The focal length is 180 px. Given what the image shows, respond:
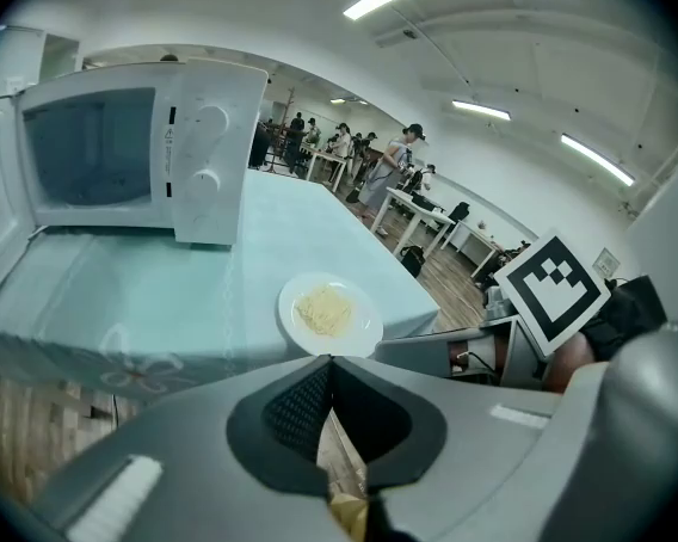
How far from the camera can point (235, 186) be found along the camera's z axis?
0.656 feet

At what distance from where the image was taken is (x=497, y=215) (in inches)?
126.83

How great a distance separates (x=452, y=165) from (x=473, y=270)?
8.981 ft

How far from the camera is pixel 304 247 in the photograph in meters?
0.36

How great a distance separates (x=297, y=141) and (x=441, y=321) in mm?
4217

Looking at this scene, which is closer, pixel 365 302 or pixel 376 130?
pixel 365 302

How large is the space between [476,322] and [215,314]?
100.79 inches

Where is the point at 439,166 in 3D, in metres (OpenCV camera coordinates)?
(2.738, -2.804, 4.101)

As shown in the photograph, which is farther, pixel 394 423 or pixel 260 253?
pixel 260 253

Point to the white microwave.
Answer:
[129,151]

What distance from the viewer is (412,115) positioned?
134.12 inches

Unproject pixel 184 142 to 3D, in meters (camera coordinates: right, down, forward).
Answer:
(-0.173, -0.146, 0.136)

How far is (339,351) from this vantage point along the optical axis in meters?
0.21

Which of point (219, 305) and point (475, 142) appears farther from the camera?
point (475, 142)

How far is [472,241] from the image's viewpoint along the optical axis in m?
3.71

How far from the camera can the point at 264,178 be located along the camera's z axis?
0.63 m

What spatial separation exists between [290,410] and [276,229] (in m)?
0.36

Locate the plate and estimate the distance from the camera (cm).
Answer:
(330, 314), 24.3 cm

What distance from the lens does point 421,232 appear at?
3.87m
